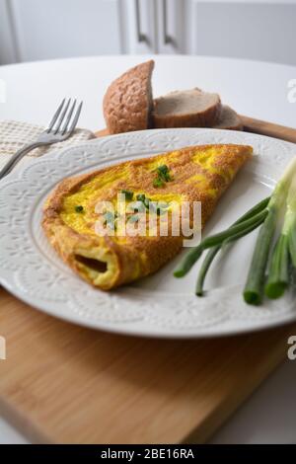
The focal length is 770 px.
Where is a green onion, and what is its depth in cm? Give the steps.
Location: (215, 242)
Edge pixels: (174, 272), (265, 209)
Span in pixels = √((265 − 174)² + (272 − 209)²) = 111 px
True span ≈ 8.1 cm
Distance = focal length × true span ÷ span in pixels = 770 × 8.1 ÷ 111 = 56.2 cm
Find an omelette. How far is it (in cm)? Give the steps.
Location: (139, 192)
Edge pixels: (56, 251), (252, 148)
Span in pixels = √((252 − 56)² + (251 − 148)²) = 221 px
True span ≈ 19.0 cm
Distance = focal length × true span ÷ span in pixels = 770 × 19.0 ÷ 221 = 66.2 cm
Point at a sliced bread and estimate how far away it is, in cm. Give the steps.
Location: (129, 100)
Edge pixels: (116, 132), (146, 61)
Span in pixels = √((146 − 116)² + (132 − 61)²) = 77 px
True span ≈ 8.4 cm
Distance = focal length × true span ÷ span in pixels = 770 × 8.4 ÷ 77 = 84.0 cm
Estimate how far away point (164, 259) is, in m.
0.596
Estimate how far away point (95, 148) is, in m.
0.759
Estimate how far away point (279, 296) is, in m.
0.528
